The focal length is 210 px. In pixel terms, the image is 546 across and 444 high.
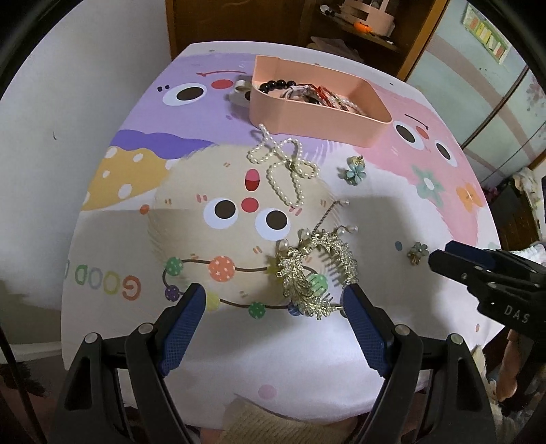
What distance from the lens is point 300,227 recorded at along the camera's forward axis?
17.9 centimetres

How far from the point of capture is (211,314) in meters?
0.14

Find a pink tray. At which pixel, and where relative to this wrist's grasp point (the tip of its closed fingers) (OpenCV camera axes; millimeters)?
[341, 119], offset (76, -157, 66)

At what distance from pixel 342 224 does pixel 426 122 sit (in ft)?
1.27

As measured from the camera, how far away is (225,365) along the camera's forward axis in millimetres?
129

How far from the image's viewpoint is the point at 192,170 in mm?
188

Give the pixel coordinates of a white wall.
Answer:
(85,102)

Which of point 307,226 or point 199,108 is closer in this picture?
point 307,226

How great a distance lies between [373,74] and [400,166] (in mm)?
349

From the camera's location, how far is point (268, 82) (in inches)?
9.60

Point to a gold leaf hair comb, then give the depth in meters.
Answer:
(314,269), 0.167 meters

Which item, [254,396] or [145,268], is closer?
[254,396]

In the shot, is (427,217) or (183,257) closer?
(183,257)

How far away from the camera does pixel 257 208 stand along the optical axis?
0.18 m

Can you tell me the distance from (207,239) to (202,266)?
0.074ft

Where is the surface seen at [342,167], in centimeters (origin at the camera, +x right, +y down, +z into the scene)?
(7.8, -7.1, 21.4)

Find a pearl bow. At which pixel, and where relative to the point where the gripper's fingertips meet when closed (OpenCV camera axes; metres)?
(283,164), offset (0.011, -0.102, 0.071)

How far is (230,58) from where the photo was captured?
29.7 cm

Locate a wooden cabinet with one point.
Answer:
(239,23)

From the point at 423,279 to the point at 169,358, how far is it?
0.754 ft

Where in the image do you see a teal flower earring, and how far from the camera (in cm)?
(355, 172), 19.9 cm

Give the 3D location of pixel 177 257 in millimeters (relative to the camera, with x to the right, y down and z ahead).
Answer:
(-75, 21, 155)

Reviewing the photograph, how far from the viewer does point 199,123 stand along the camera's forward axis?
214 millimetres
